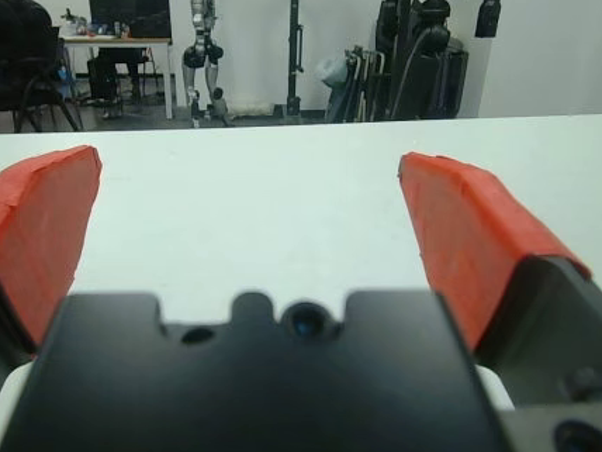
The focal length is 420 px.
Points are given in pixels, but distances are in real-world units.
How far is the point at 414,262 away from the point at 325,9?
3760mm

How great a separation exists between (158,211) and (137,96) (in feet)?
13.530

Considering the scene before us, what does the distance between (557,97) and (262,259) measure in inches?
124.02

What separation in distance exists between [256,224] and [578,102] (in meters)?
3.183

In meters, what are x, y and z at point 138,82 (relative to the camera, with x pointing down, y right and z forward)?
(-1.408, -1.589, 3.928)

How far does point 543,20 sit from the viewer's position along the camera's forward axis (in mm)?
2658

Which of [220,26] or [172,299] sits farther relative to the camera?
[220,26]

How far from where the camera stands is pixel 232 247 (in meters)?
0.314

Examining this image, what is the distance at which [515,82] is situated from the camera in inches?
110.92

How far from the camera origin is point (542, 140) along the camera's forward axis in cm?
66.1

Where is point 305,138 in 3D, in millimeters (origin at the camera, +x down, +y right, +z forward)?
(-132, 7, 637)

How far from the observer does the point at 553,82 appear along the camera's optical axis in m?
2.803

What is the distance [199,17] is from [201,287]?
386.2 centimetres

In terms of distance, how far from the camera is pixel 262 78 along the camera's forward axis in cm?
377.8

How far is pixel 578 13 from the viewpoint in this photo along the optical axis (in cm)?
263.6

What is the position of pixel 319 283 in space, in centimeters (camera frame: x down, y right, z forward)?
(3.7, 1.2, 27.9)

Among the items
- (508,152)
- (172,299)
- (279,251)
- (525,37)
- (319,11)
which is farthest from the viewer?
(319,11)

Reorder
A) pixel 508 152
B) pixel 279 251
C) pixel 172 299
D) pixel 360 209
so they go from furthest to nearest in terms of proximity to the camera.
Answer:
pixel 508 152
pixel 360 209
pixel 279 251
pixel 172 299

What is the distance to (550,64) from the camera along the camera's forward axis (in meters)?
2.761

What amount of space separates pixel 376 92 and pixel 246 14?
5.202 feet

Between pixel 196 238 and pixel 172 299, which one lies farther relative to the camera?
pixel 196 238

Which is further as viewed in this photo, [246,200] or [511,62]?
[511,62]

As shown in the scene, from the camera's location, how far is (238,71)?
376.6cm
